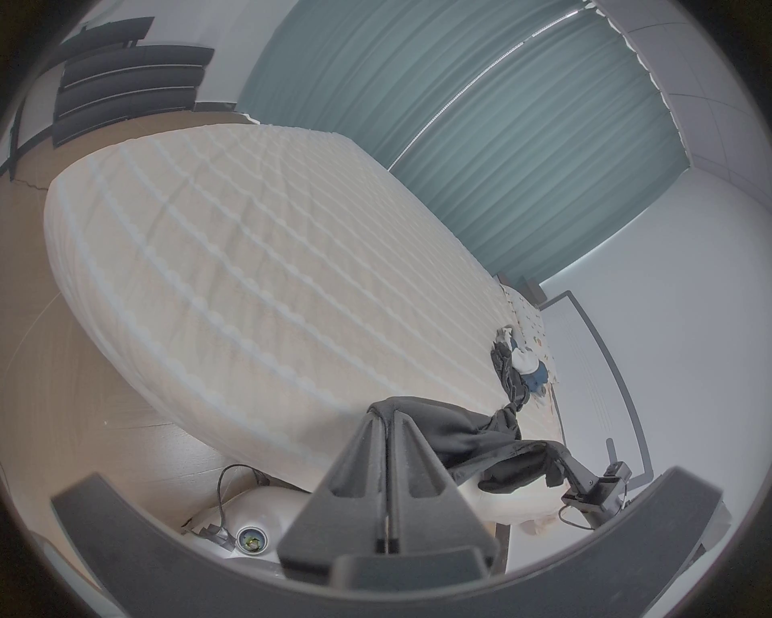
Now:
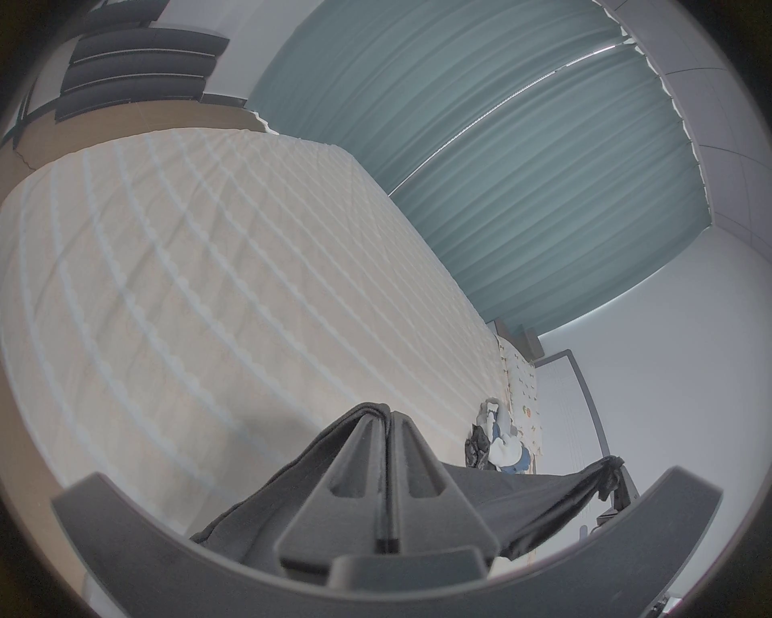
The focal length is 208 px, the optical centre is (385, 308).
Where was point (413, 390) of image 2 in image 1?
[444, 305]
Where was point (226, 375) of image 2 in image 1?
[328, 276]
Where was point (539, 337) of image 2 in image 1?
[540, 284]
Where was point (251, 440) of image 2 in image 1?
[352, 316]
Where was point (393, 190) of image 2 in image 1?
[390, 166]
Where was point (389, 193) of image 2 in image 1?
[388, 169]
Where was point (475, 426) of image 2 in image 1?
[496, 344]
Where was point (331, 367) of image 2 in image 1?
[389, 279]
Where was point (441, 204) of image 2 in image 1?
[435, 173]
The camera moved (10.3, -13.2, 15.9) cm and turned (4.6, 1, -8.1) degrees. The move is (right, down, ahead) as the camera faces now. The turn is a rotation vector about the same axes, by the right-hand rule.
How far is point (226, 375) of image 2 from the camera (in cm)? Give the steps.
In image 1: (328, 276)
Lens distortion: too large to triangulate
Depth ≈ 22.5 cm
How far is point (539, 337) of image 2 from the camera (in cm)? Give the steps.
In image 1: (540, 284)
Lens distortion: too large to triangulate
Depth ≈ 156.1 cm
